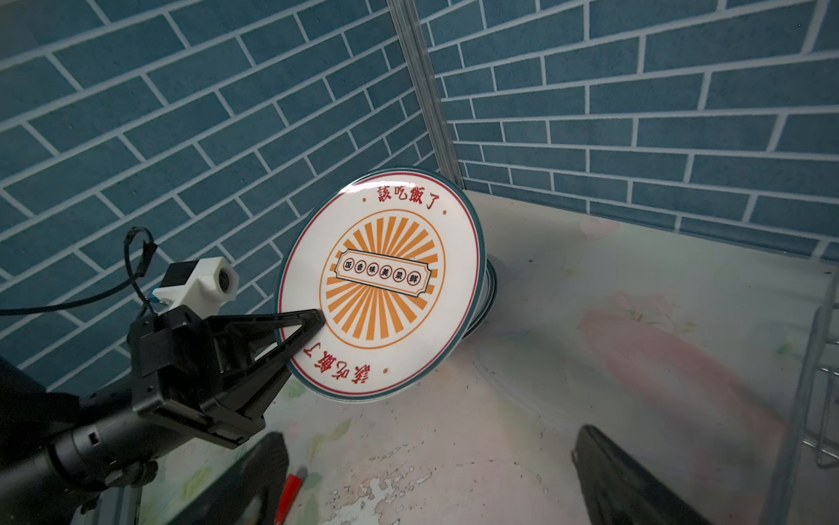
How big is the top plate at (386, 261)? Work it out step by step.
True size ≈ 17.7 cm
Opposite edges: (310, 387), (451, 184)
Size in the image = √((451 − 310)² + (387 − 184)²) = 247 px
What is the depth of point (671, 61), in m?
0.317
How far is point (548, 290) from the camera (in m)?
0.395
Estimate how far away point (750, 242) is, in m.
0.359
